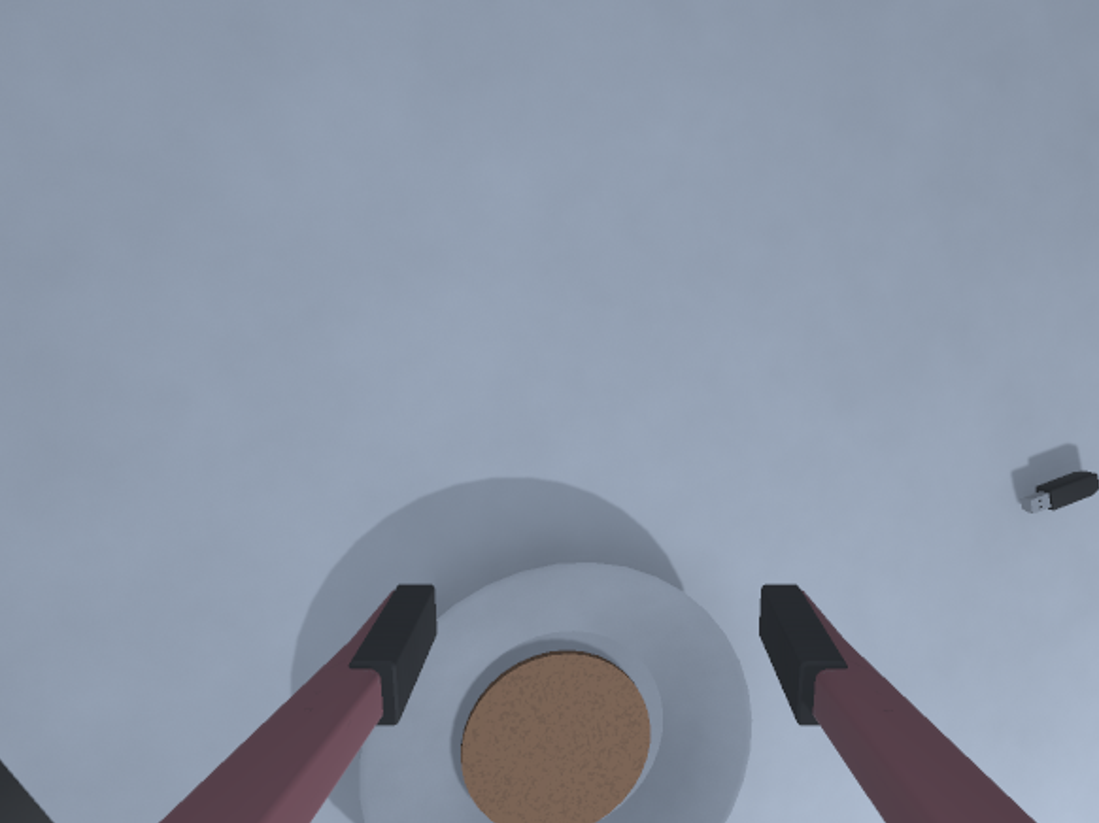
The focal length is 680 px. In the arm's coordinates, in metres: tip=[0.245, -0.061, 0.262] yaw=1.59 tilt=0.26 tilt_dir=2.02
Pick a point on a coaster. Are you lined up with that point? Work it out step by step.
Coaster: pixel (556, 742)
Going straight down, the gripper lands at: (511, 464)
Error right in the picture ≈ 0.017 m
Error up in the picture ≈ -0.130 m
Picture right, in the arm's axes = (cos(yaw), sin(yaw)) = (cos(1.59), sin(1.59)) = (-0.019, 1.000)
Picture up, in the arm's axes = (-sin(yaw), cos(yaw)) = (-1.000, -0.019)
Move = error right × picture right + error up × picture up = 0.017 × (-0.019, 1.000) + (-0.130) × (-1.000, -0.019) = (0.130, 0.019) m
Goal = tip + move = (0.245, -0.061) + (0.130, 0.019) = (0.375, -0.042) m
Distance to move = √(0.130² + 0.019²) = 0.131 m
Lined up (within 0.02 m)? 0.131 ≥ 0.02, so no
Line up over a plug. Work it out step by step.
Plug: pixel (1062, 491)
Going straight down, the gripper lands at: (511, 464)
Error right in the picture ≈ 0.295 m
Error up in the picture ≈ -0.026 m
Picture right, in the arm's axes = (cos(yaw), sin(yaw)) = (cos(1.59), sin(1.59)) = (-0.019, 1.000)
Picture up, in the arm's axes = (-sin(yaw), cos(yaw)) = (-1.000, -0.019)
Move = error right × picture right + error up × picture up = 0.295 × (-0.019, 1.000) + (-0.026) × (-1.000, -0.019) = (0.020, 0.295) m
Goal = tip + move = (0.245, -0.061) + (0.020, 0.295) = (0.265, 0.234) m
Distance to move = √(0.020² + 0.295²) = 0.296 m
Lined up before moving (within 0.02 m)? 0.296 ≥ 0.02, so no
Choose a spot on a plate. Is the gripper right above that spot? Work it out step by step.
Plate: pixel (608, 627)
Going straight down, the gripper lands at: (511, 464)
Error right in the picture ≈ 0.044 m
Error up in the picture ≈ -0.078 m
Picture right, in the arm's axes = (cos(yaw), sin(yaw)) = (cos(1.59), sin(1.59)) = (-0.019, 1.000)
Picture up, in the arm's axes = (-sin(yaw), cos(yaw)) = (-1.000, -0.019)
Move = error right × picture right + error up × picture up = 0.044 × (-0.019, 1.000) + (-0.078) × (-1.000, -0.019) = (0.077, 0.045) m
Goal = tip + move = (0.245, -0.061) + (0.077, 0.045) = (0.322, -0.016) m
Distance to move = √(0.077² + 0.045²) = 0.089 m
Lined up (within 0.02 m)? 0.089 ≥ 0.02, so no
